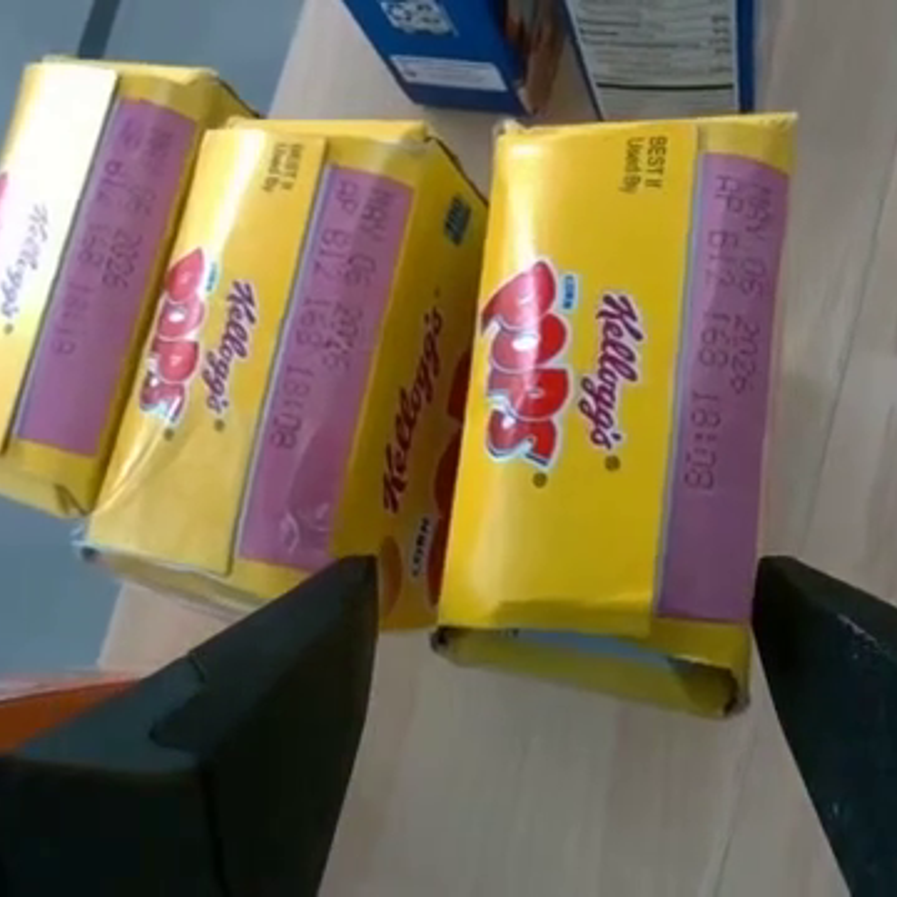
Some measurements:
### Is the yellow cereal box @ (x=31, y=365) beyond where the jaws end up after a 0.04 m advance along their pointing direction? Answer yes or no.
no

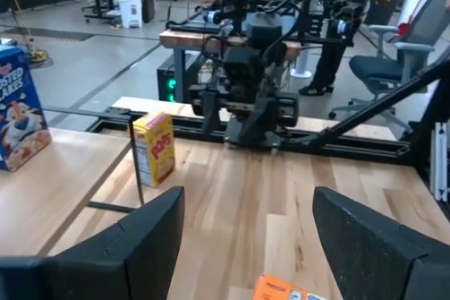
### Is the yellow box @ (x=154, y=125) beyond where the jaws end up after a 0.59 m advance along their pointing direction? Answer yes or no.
no

